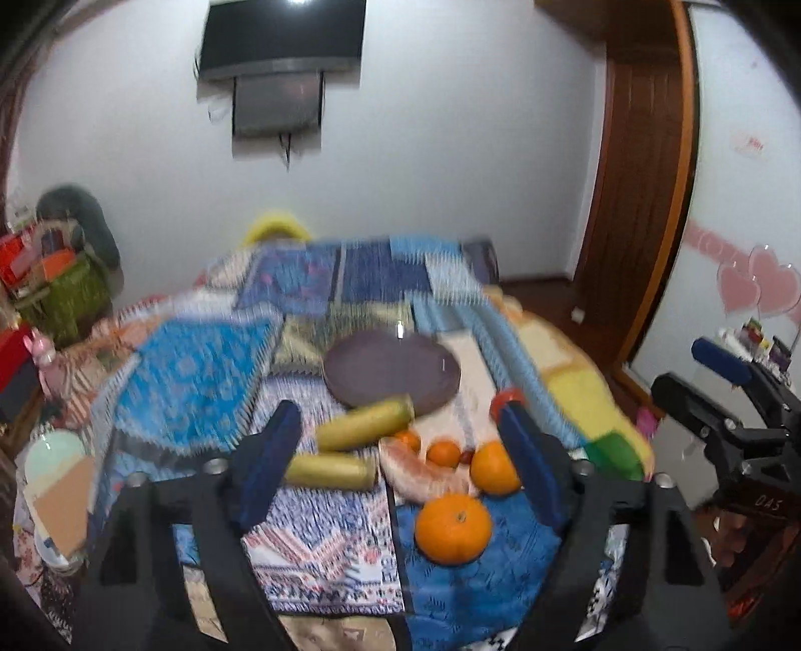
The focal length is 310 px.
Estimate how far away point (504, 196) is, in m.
1.68
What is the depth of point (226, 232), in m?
1.25
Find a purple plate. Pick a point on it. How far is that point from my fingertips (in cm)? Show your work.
Where the fingertips would meet: pixel (401, 403), depth ≈ 13.1 cm
Purple plate: pixel (391, 371), depth ≈ 44.4 cm
Forward = object depth - fingertip depth = 44.4 - 13.1 = 31.3 cm
Right of the fingertips ≈ -1.5 cm
Down from the fingertips ≈ 3.5 cm
Straight-line distance = √(forward² + right² + down²) = √(31.3² + (-1.5)² + 3.5²) = 31.5 cm
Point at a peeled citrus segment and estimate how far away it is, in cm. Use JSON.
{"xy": [421, 471], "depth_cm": 27.8}
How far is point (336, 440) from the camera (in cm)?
30.9
